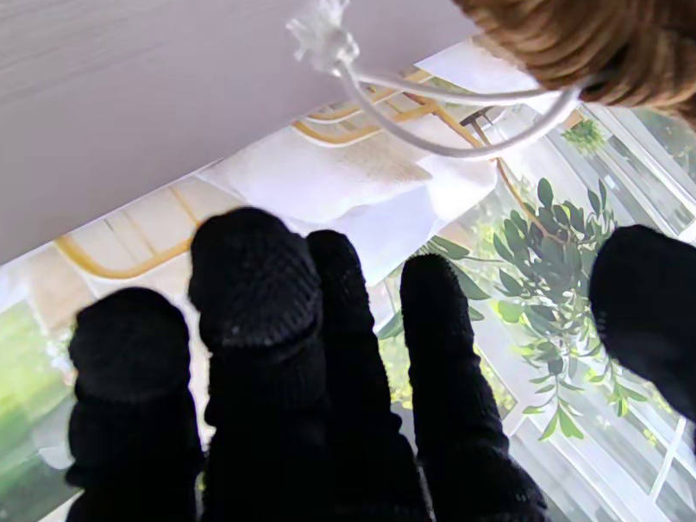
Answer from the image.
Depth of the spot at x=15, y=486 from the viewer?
0.356 meters.

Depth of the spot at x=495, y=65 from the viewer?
0.766 meters.

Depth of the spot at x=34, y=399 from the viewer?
0.386 meters.

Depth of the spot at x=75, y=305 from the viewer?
0.428 meters.

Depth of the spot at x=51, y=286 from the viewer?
0.430 meters.

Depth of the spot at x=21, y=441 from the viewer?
0.370 meters.

